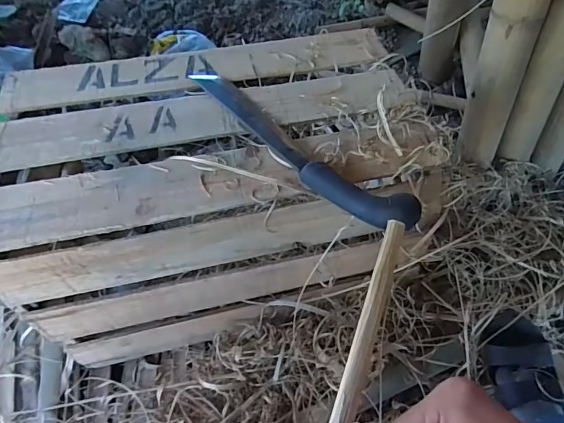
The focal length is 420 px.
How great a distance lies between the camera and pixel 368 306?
0.774 feet

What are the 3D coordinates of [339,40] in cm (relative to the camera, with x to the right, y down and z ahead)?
(9.9, -29.0, 70.7)

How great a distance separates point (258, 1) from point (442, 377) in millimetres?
1355

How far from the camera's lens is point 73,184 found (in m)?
0.536

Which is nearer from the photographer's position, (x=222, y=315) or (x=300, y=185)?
(x=300, y=185)

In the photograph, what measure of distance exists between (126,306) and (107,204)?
0.179 m

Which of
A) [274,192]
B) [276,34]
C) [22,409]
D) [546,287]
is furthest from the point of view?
[276,34]

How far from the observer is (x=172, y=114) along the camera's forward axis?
1.971 feet

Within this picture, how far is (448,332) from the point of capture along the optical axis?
26.33 inches

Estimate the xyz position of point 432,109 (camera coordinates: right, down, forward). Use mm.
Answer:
(405, -273, 1103)

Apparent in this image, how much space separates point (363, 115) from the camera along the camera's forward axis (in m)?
0.566

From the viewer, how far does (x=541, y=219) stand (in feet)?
2.549

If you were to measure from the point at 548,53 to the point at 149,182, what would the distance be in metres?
0.689

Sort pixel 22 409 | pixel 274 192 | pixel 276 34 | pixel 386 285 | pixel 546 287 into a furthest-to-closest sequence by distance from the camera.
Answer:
1. pixel 276 34
2. pixel 22 409
3. pixel 546 287
4. pixel 274 192
5. pixel 386 285

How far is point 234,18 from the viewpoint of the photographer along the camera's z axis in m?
1.444

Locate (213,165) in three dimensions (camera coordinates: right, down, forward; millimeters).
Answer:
(-84, -57, 534)

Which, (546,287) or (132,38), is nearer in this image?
(546,287)

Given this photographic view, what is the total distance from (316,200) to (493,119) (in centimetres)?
47.8

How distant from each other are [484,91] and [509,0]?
0.536 feet

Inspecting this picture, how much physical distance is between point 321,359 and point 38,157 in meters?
0.488

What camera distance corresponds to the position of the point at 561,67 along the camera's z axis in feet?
2.352

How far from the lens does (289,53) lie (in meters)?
0.678

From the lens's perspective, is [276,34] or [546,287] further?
[276,34]
